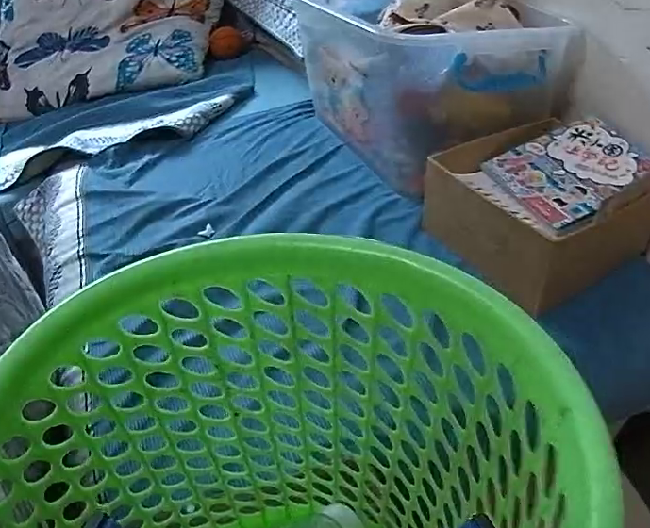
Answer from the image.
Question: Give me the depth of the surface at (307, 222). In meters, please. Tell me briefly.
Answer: I'd estimate 0.774 m.

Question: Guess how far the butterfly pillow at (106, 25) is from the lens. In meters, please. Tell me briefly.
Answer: Roughly 1.299 m from the viewpoint.

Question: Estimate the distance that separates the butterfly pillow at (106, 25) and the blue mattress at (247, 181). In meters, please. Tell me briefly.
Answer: I get 0.768 m.

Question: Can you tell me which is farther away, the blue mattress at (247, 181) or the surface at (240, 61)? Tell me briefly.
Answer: The surface at (240, 61) is more distant.

